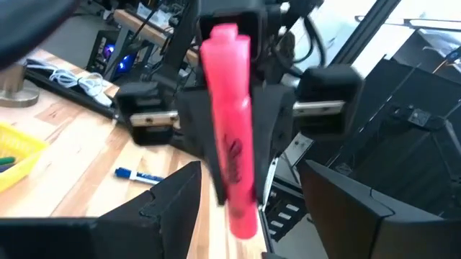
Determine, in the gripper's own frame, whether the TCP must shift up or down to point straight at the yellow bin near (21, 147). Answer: down
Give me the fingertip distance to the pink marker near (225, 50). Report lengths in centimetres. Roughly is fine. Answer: 6 centimetres
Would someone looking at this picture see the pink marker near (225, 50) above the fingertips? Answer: yes
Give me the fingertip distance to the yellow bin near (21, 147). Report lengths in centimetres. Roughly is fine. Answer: 41 centimetres
